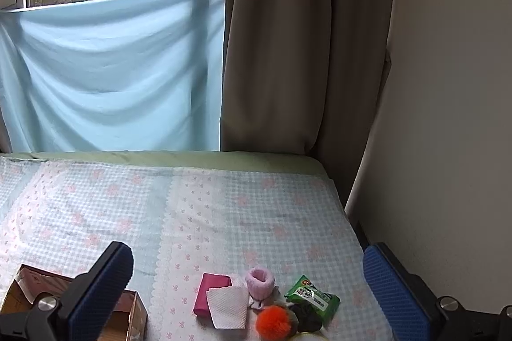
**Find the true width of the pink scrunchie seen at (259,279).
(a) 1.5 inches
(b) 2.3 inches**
b

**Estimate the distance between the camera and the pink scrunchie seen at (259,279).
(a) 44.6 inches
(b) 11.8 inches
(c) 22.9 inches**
c

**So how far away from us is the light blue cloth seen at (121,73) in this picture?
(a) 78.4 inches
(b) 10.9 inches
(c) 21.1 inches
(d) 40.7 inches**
d

